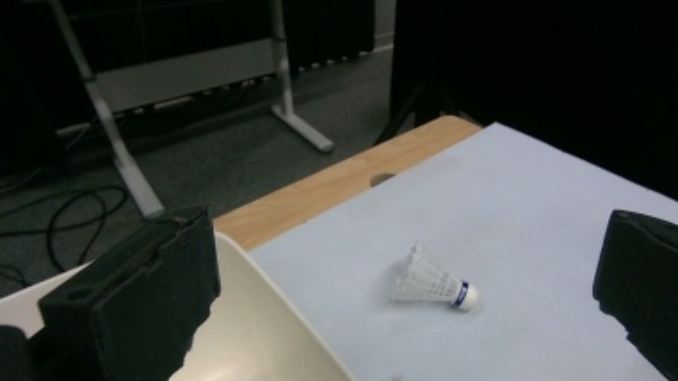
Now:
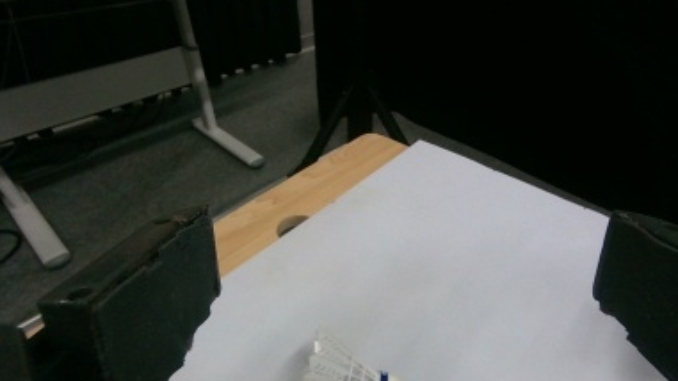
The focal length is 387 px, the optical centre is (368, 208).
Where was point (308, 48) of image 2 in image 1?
[381, 48]
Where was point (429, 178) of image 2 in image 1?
[503, 154]
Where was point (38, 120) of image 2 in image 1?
[145, 95]
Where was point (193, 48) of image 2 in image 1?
[281, 40]
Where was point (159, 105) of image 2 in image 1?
[243, 91]
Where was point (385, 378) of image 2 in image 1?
[466, 285]
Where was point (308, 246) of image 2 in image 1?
[399, 194]
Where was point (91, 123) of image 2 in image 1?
[185, 103]
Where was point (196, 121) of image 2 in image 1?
[275, 108]
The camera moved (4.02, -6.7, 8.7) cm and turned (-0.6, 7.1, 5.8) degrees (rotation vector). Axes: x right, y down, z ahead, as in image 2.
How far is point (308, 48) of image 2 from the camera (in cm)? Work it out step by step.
Same point in image 1: (381, 48)
Lens distortion: small
With the camera's turn undone = (381, 48) rotated by (0.6, -7.1, -5.8) degrees = (316, 44)
Disparity in x = 316 − 308 = 8 px, too small to triangulate
Depth ≈ 276.3 cm
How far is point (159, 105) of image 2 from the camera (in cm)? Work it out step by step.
Same point in image 1: (243, 91)
Lens distortion: small
With the camera's turn undone = (243, 91) rotated by (0.6, -7.1, -5.8) degrees = (175, 97)
Disparity in x = 175 − 159 = 16 px
Pixels from centre = 175 − 368 = -193 px
Depth = (focal length × move right − pixels from centre × move ahead) ÷ disparity = (387 × 4.02 − (-193) × 8.7) ÷ 16 = (1555.74 − (-1679.1)) ÷ 16 = 3234.84 ÷ 16 = 202.2 cm
